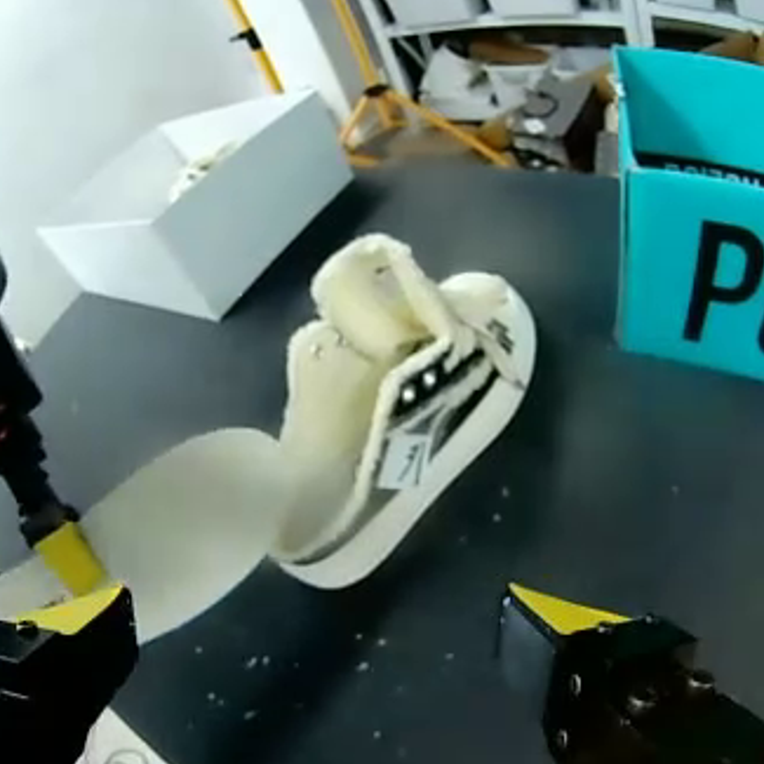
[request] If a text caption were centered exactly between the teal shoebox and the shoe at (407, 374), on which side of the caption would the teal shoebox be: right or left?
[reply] right
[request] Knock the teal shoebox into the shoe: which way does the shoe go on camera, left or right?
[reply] left
